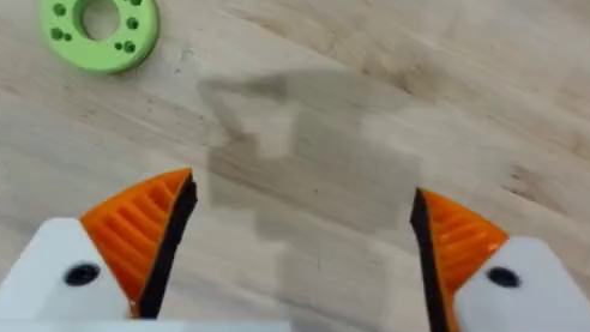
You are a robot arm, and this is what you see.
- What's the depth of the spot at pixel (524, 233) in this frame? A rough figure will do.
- Close to 44 centimetres.
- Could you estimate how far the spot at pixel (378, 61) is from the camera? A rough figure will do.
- Depth: 40 centimetres.
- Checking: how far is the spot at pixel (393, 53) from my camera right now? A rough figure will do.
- Maybe 40 centimetres.
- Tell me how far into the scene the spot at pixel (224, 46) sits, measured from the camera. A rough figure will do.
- Close to 38 centimetres.
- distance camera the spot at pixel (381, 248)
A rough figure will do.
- 42 centimetres or so.
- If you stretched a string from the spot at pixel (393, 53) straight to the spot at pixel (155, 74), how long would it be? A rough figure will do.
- It comes to 21 centimetres.
